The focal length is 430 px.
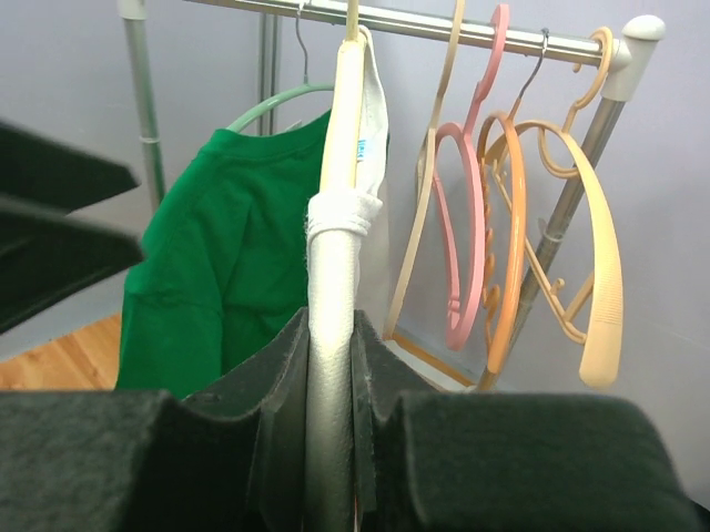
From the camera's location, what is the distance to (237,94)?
0.836 metres

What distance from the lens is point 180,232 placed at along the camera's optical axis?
36.8 centimetres

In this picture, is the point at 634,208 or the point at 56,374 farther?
the point at 56,374

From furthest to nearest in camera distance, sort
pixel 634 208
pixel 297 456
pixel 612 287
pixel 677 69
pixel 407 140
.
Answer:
pixel 407 140 → pixel 634 208 → pixel 677 69 → pixel 612 287 → pixel 297 456

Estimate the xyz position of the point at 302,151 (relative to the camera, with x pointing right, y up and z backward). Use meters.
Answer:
(-0.052, 0.117, -0.451)

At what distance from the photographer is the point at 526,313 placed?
0.548 meters

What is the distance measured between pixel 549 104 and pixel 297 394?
59.8 cm

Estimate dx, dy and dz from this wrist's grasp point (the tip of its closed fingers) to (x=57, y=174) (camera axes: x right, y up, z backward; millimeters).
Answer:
(-142, 64, -66)

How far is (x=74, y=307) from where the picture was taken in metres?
0.762

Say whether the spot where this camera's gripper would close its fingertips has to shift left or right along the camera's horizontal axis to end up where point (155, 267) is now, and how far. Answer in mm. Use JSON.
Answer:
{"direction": "left", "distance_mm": 157}

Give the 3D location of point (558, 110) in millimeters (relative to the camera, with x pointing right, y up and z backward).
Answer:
(272, 202, -563)

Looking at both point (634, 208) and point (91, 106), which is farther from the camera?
point (91, 106)

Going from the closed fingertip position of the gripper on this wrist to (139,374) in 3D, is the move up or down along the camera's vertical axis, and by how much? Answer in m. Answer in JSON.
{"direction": "down", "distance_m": 0.081}

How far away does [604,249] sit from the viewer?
1.000 ft

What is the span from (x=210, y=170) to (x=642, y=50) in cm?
37.1

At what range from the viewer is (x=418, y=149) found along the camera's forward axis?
71.2 centimetres

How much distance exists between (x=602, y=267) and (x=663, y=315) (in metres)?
0.360

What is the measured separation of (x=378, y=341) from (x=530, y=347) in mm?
673

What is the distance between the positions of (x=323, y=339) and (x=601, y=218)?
11.21 inches

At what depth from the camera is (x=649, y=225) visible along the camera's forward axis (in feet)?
1.775

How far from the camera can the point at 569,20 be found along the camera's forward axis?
0.525 metres

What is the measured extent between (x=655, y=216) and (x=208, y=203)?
20.80 inches

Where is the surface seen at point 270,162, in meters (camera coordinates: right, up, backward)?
(-0.079, 0.098, -0.418)

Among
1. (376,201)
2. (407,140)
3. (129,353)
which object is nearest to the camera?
(376,201)

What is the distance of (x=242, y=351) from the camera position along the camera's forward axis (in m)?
0.528

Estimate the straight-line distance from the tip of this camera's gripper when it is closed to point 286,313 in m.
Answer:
0.389

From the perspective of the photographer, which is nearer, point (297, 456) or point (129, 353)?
point (297, 456)
